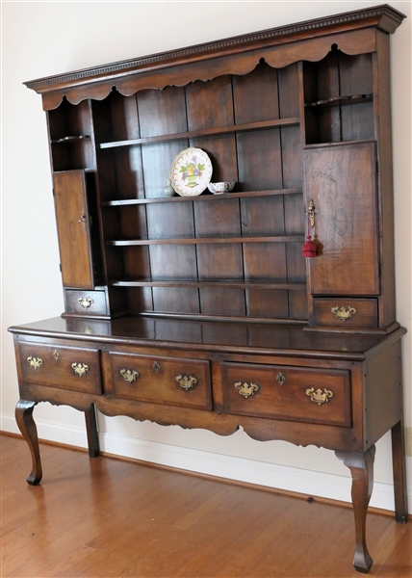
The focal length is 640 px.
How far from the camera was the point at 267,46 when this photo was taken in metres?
2.52

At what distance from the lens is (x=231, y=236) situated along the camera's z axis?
2.95 m

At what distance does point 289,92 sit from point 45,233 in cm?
168

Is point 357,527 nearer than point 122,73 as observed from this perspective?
Yes

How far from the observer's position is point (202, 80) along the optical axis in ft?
8.89

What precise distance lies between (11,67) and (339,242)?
7.46 feet

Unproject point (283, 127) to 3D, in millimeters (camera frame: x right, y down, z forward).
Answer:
(330, -687, 2727)

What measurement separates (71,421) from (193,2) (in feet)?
7.76

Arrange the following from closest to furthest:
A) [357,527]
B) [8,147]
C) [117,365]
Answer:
[357,527] < [117,365] < [8,147]

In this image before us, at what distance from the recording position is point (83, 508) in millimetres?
2967

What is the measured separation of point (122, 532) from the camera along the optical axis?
8.95ft

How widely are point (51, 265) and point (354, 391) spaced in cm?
208

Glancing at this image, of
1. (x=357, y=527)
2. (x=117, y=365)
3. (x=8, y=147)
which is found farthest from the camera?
(x=8, y=147)

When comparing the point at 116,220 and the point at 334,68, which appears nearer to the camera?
the point at 334,68

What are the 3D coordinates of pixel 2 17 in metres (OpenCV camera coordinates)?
(-1.16, -1.54, 3.64)

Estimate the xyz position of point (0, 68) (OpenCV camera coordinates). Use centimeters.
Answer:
(-119, -127, 369)

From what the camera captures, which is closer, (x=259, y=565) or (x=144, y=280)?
(x=259, y=565)

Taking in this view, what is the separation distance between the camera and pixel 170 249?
3141mm

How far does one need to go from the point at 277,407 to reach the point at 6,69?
255cm

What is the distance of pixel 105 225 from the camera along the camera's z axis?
3.18 metres

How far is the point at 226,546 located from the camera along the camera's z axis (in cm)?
257

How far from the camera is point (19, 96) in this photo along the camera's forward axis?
363 cm

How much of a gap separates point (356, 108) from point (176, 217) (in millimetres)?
999
